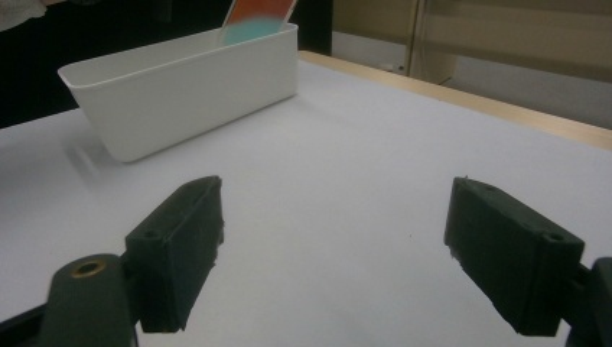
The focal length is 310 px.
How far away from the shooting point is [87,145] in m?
0.381

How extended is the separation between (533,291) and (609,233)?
0.238 meters

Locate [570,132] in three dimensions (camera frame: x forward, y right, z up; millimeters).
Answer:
(380, 324, 50)

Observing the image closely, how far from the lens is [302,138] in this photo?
1.210ft

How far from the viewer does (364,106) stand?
42.5 cm

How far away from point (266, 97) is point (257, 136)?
0.247 ft

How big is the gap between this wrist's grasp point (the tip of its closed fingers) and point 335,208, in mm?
165

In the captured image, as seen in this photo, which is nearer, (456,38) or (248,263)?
(248,263)

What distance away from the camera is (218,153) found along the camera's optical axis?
1.155 feet

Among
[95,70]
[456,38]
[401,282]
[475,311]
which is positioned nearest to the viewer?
[475,311]

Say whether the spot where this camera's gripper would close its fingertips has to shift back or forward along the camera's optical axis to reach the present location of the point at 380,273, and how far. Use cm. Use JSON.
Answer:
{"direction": "forward", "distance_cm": 10.9}

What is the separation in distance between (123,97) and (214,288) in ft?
0.697

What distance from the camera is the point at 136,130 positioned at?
33.0 cm

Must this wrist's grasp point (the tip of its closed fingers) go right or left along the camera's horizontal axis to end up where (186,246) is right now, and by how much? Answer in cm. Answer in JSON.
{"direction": "left", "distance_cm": 3.6}

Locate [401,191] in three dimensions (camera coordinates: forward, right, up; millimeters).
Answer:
(287, 88, -17)

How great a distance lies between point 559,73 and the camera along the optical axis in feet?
4.389

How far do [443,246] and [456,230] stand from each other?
15.7 centimetres

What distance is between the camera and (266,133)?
38.1cm

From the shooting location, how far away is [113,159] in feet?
1.162

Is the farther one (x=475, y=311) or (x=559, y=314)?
(x=475, y=311)

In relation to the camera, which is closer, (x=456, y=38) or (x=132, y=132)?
(x=132, y=132)

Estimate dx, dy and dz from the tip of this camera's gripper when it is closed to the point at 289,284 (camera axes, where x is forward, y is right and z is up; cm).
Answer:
(10.8, -2.0, -7.1)

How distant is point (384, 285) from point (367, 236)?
4.4 cm

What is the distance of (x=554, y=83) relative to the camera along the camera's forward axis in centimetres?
202.0

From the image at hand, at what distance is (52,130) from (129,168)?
0.170 m

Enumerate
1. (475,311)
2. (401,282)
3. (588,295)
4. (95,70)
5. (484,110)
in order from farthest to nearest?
(484,110) > (95,70) > (401,282) > (475,311) > (588,295)

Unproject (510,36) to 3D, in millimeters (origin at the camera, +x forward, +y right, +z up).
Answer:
(1406, 925, 615)
